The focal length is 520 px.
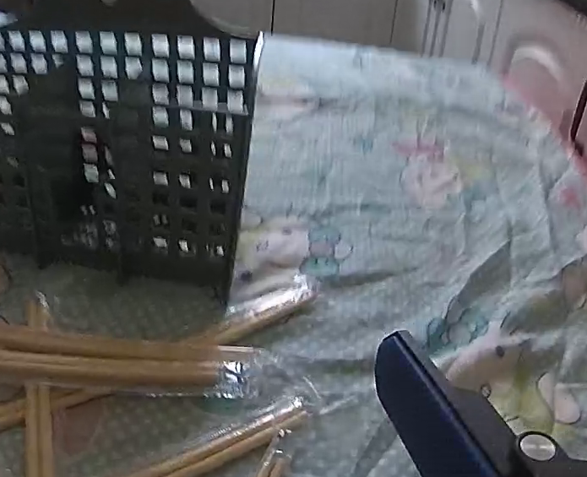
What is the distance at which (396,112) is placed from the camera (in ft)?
1.616

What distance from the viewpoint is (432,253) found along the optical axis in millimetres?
329

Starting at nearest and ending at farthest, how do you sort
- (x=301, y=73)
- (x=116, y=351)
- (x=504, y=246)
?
1. (x=116, y=351)
2. (x=504, y=246)
3. (x=301, y=73)

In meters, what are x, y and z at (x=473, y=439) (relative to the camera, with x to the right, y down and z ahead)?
(0.032, 0.033, 0.079)

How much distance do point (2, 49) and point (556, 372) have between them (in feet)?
1.234

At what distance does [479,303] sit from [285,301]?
11.9cm

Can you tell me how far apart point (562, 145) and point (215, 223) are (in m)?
0.402

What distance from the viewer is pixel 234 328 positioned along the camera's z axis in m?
0.254

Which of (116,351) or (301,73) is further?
(301,73)

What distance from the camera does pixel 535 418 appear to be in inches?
9.29

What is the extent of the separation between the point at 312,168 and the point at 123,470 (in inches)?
10.44

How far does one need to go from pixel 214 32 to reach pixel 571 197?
0.328m

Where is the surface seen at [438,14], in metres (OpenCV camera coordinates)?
(0.392, -0.543, 1.192)

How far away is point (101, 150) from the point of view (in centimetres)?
23.7

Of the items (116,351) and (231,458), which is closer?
(231,458)

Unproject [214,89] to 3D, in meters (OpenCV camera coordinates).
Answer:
(-0.043, -0.083, 0.279)

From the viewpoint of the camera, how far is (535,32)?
706 mm

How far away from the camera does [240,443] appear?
0.205 m

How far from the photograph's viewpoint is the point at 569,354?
0.898ft

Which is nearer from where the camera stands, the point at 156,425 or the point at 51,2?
the point at 156,425

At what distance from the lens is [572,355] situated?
0.898 ft

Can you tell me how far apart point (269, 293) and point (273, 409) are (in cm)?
7.3

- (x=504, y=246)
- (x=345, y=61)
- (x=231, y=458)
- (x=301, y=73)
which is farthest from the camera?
(x=345, y=61)
